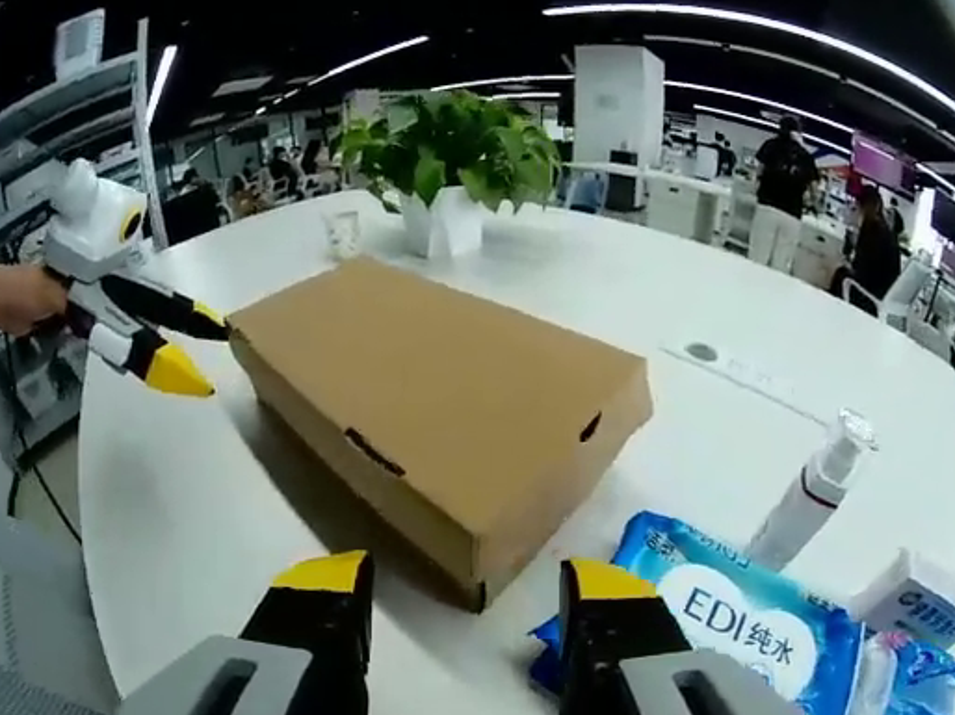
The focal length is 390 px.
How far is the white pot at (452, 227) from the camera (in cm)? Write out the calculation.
Real span ≈ 13.7 cm
Edge pixels: (405, 228), (483, 217)
Span in the image = √((483 - 405)² + (228 - 217)²) = 79 px
Distance = focal length × real span / span in the image = 390 × 13.7 / 79 = 67.6 cm
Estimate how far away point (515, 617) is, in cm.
18.2
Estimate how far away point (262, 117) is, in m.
4.805
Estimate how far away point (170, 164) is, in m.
4.249
